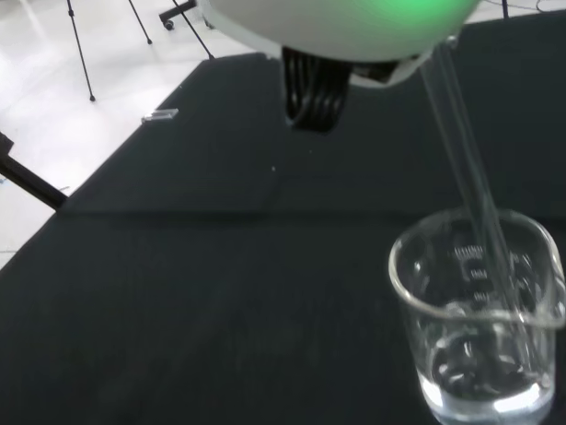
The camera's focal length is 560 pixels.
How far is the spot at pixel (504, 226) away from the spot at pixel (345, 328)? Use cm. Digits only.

13.2

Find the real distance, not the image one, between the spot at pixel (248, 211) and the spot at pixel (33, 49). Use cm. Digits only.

410.5

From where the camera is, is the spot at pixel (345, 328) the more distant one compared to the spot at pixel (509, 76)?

no

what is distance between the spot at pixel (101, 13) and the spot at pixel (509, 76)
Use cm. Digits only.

425.5

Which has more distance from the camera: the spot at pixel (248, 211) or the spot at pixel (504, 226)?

spot at pixel (248, 211)

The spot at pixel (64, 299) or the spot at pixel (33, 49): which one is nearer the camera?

spot at pixel (64, 299)

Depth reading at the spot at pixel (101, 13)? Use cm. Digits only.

424.9

